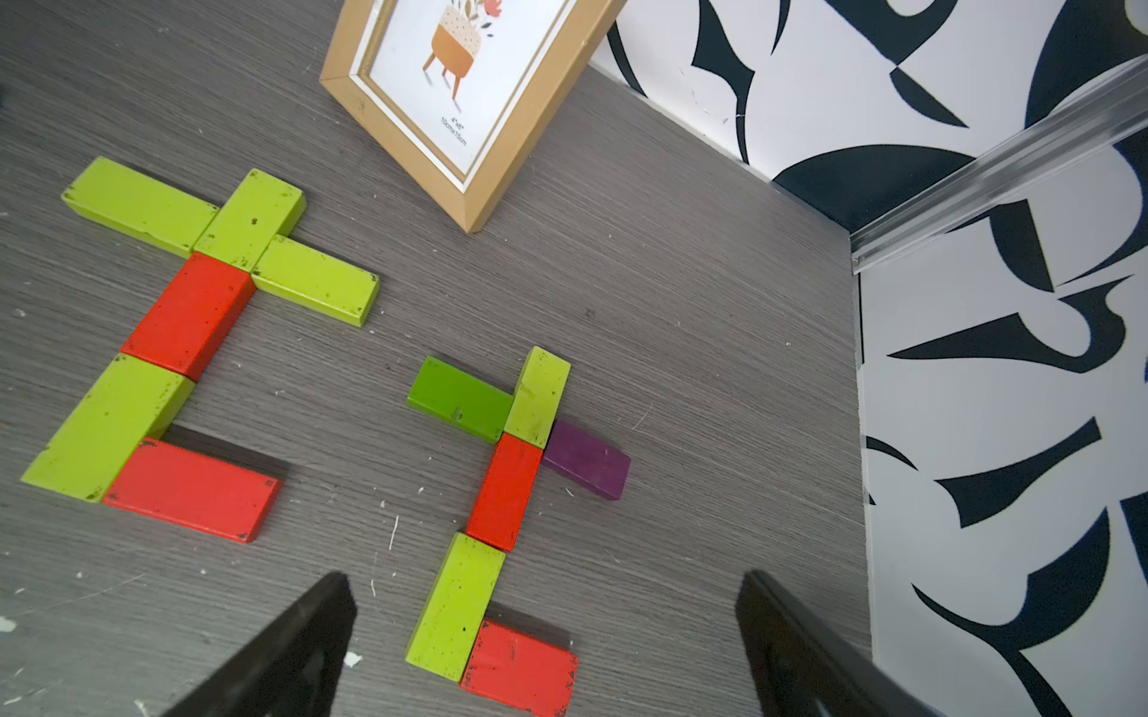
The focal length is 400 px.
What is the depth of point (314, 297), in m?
0.231
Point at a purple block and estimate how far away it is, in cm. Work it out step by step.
Pixel: (580, 456)
Edge pixels: (549, 439), (625, 480)
Size in pixels = √((625 - 549)² + (480 - 439)²) = 86 px
Actual size ≈ 5.8 cm
Depth = focal length × actual size / size in pixels = 400 × 5.8 / 86 = 27.0 cm
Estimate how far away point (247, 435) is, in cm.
21.4
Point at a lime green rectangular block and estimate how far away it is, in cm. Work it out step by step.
Pixel: (440, 643)
Edge pixels: (430, 595), (482, 617)
Size in pixels = √((482 - 430)² + (617 - 595)²) = 56 px
Actual size ≈ 3.0 cm
Depth = focal length × actual size / size in pixels = 400 × 3.0 / 56 = 21.4 cm
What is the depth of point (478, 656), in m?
0.209
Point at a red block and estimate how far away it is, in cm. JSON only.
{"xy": [177, 486], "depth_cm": 18.6}
